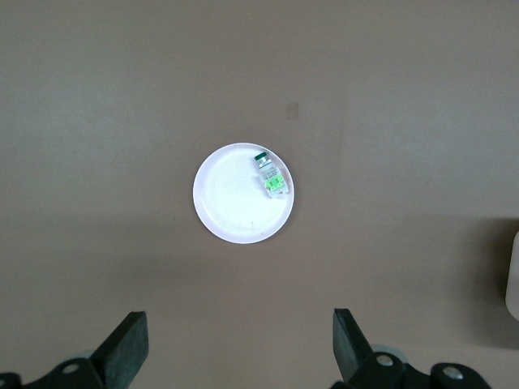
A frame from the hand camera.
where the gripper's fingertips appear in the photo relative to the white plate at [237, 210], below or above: Below.
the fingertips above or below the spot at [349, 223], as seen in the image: Below.
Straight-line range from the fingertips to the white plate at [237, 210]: 42.8 centimeters.
